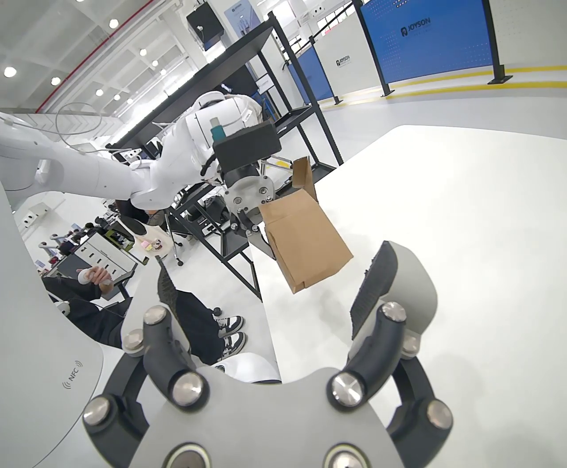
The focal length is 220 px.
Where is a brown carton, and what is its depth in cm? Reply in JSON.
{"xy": [310, 251], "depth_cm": 24.6}
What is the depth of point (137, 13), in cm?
374.7
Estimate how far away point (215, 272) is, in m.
1.749
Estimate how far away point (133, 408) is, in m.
0.067
